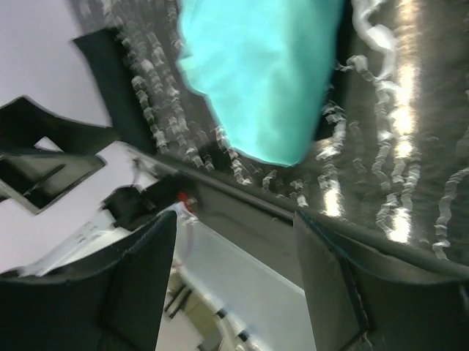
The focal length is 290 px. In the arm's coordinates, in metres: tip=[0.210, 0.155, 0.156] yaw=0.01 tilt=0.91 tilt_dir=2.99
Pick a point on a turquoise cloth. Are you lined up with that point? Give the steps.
Turquoise cloth: at (258, 56)
Spot straight below the gripper: (386, 122)
Error right in the image ≈ -0.084 m
Error up in the image ≈ 0.039 m
Image right, in the arm's axes = (cos(yaw), sin(yaw)) = (cos(0.01), sin(0.01)) = (1.000, 0.010)
Image up, in the arm's axes = (-sin(yaw), cos(yaw)) = (-0.010, 1.000)
Move = error right × image right + error up × image up = -0.084 × (1.000, 0.010) + 0.039 × (-0.010, 1.000) = (-0.084, 0.038) m
Goal = tip + move = (0.210, 0.155) + (-0.084, 0.038) = (0.126, 0.193) m
Distance to move = √((-0.084)² + 0.038²) = 0.092 m
Lined up (within 0.02 m)? 0.092 ≥ 0.02, so no
